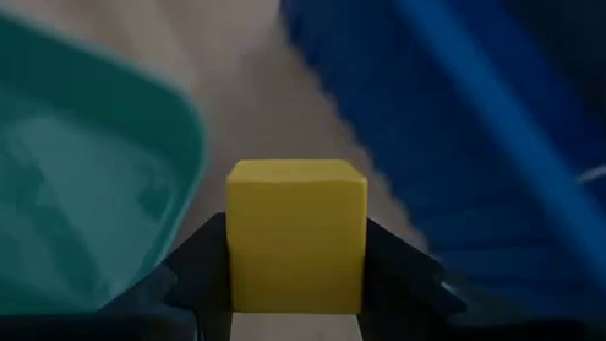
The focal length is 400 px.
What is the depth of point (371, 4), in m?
0.256
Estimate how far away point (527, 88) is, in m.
0.421
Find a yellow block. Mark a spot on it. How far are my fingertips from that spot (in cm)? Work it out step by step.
Where the fingertips would meet: pixel (292, 231), depth ≈ 10.9 cm
Yellow block: pixel (295, 199), depth ≈ 8.3 cm
Forward = object depth - fingertip depth = 8.3 - 10.9 = -2.6 cm
Right of the fingertips ≈ -0.2 cm
Down from the fingertips ≈ -1.1 cm
Straight-line distance = √(forward² + right² + down²) = √((-2.6)² + (-0.2)² + (-1.1)²) = 2.8 cm
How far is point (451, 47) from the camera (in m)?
0.204
